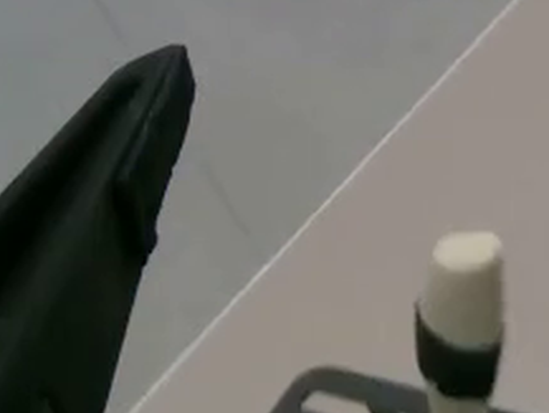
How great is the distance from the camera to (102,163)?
10.5 centimetres

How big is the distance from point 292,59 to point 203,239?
0.216 m

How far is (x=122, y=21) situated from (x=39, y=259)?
0.696 m

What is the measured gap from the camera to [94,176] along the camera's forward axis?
10.3 centimetres

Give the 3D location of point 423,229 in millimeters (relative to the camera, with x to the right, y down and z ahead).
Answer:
(149, 21, 813)

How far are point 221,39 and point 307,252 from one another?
0.761ft

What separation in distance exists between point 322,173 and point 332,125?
57mm

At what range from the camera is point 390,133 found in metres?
0.988

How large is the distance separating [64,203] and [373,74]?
2.908ft

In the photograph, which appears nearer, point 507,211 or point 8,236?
point 8,236

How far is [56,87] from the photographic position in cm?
72.3

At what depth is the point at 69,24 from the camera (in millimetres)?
730

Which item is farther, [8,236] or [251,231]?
[251,231]

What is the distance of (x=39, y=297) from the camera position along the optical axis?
0.088 metres

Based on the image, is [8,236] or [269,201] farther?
[269,201]

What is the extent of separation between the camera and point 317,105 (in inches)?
35.67

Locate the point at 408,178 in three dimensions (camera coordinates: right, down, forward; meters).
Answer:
(0.151, -0.032, 0.919)

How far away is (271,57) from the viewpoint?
868mm

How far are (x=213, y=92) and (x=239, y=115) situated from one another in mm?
37

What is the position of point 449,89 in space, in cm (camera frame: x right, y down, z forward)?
(23.1, -15.5, 106.6)

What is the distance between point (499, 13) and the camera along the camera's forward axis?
3.756 ft
